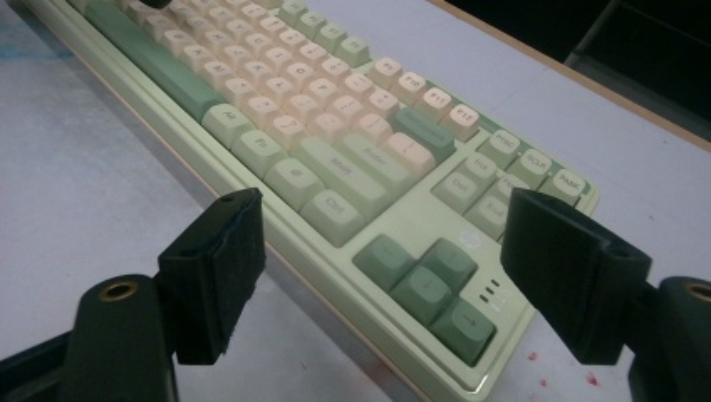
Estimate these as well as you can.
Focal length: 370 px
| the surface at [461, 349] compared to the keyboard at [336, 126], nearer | the surface at [461, 349] |
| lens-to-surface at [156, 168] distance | 17.8 cm |
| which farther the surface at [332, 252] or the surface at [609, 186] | the surface at [609, 186] |
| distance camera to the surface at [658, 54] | 127.9 cm |
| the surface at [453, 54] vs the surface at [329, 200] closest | the surface at [329, 200] |
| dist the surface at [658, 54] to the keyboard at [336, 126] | 161.2 cm |
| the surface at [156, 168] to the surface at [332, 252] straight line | 10.1 cm |
